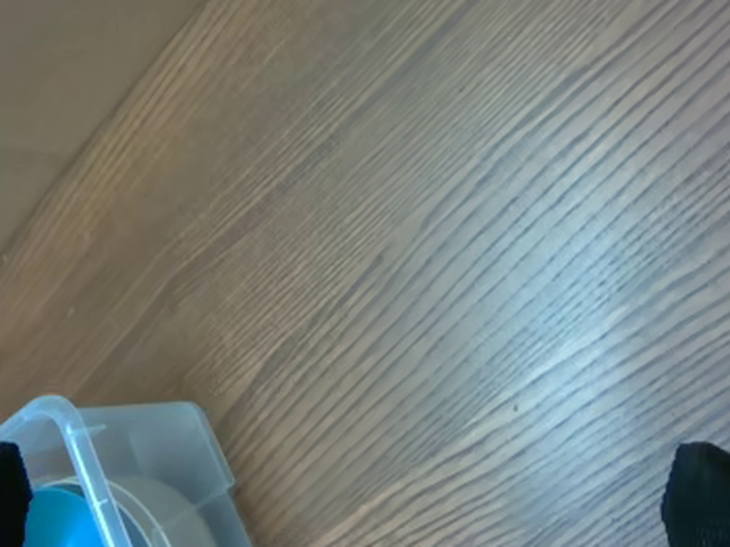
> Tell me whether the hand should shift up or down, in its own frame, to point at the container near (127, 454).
down
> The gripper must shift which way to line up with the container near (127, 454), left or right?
left
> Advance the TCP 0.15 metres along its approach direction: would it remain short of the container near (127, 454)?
yes
